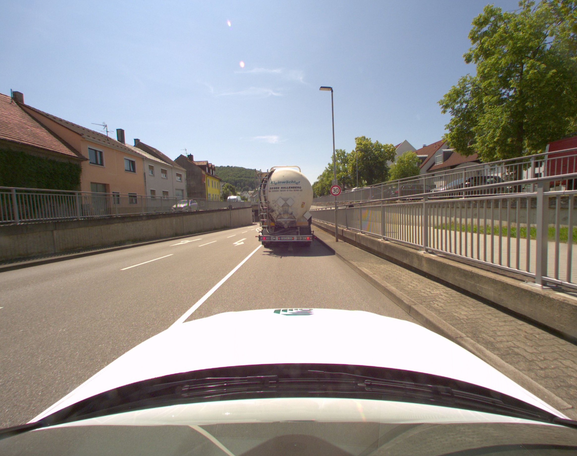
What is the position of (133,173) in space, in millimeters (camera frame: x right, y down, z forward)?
(-16898, -5890, 26067)

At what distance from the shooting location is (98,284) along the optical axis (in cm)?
579

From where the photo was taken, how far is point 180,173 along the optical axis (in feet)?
127

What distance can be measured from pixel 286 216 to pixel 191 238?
12.4 m

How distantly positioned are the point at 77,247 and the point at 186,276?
330 inches

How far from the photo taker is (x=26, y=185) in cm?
1490

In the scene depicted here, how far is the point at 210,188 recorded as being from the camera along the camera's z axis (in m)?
54.5

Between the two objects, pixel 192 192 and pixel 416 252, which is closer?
pixel 416 252

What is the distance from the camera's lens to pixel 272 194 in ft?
33.7

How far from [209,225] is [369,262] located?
81.5 ft

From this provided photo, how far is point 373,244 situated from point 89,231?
513 inches

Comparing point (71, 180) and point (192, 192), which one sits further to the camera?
point (192, 192)

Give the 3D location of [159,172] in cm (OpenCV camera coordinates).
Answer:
(-1720, -735, 3184)

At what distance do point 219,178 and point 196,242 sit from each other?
4994cm

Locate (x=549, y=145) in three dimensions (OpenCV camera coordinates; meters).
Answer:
(10.96, -3.41, 9.91)

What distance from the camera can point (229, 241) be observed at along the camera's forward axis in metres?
16.3

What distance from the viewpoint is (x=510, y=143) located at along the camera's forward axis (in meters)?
10.5

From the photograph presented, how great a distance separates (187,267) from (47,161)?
16.6 meters

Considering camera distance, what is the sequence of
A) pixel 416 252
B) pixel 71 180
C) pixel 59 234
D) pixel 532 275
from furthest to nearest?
1. pixel 71 180
2. pixel 59 234
3. pixel 416 252
4. pixel 532 275

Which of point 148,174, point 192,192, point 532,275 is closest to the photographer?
point 532,275

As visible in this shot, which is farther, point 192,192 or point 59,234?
point 192,192

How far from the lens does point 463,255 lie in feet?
15.7

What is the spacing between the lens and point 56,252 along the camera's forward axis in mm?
10085
